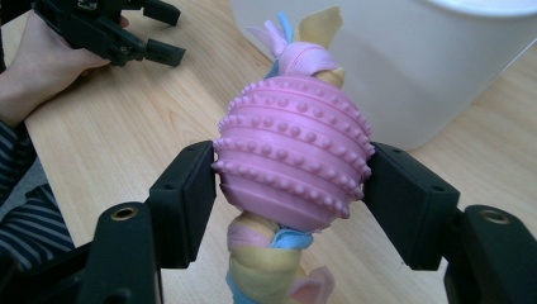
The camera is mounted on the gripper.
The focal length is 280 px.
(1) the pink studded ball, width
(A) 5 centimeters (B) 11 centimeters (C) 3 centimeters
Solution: (A)
